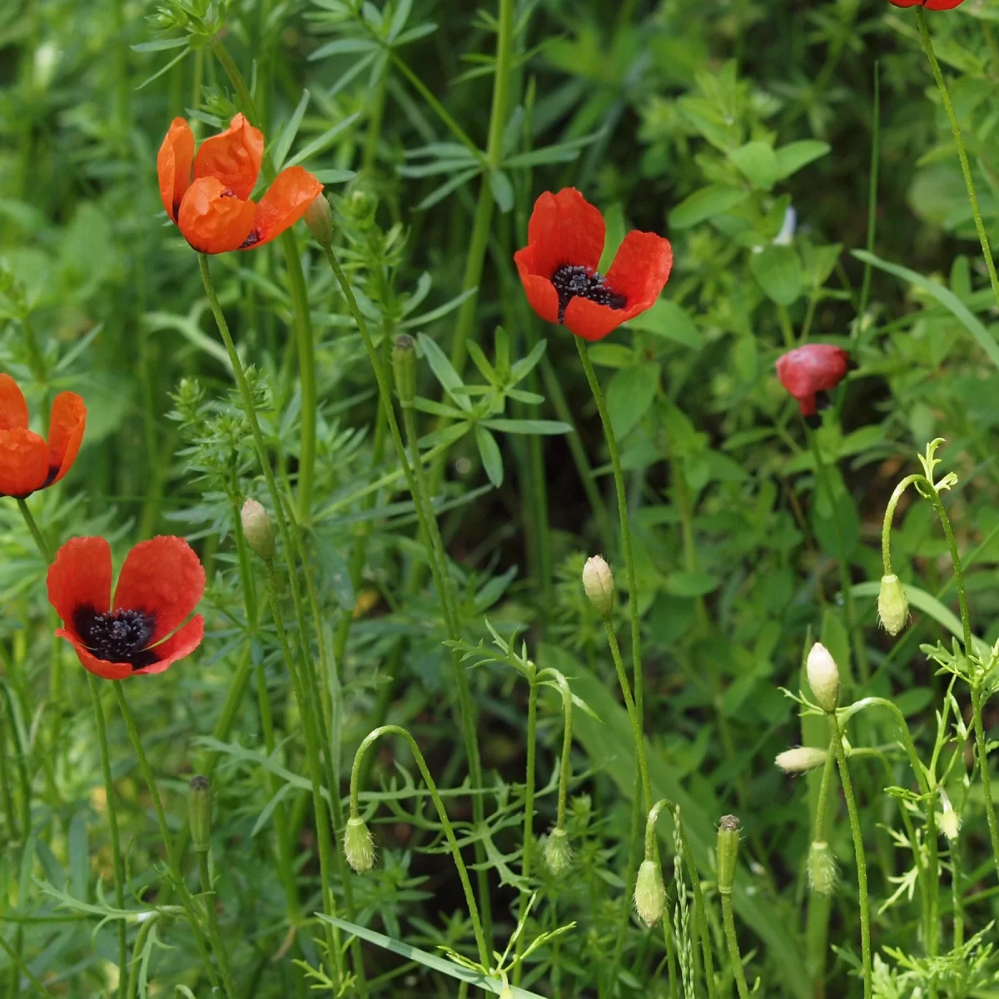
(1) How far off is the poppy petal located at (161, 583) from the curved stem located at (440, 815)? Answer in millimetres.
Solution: 117 mm
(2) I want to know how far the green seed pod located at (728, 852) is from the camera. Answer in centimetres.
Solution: 53.8 cm
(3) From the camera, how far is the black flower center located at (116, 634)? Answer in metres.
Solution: 0.605 m
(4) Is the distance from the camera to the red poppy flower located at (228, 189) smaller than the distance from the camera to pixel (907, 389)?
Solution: yes
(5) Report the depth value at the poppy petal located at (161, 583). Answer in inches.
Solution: 24.1 in
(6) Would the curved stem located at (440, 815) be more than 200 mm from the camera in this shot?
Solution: yes
